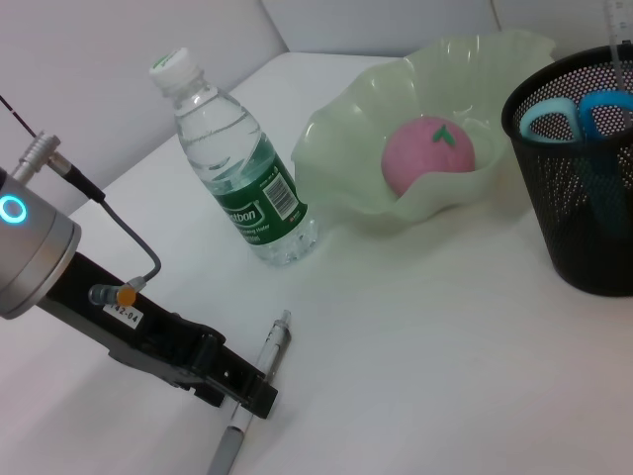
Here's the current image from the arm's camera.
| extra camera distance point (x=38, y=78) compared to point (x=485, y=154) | 299 mm |
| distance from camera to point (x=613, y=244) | 299 mm |
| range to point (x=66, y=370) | 517 mm |
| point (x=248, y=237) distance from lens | 468 mm |
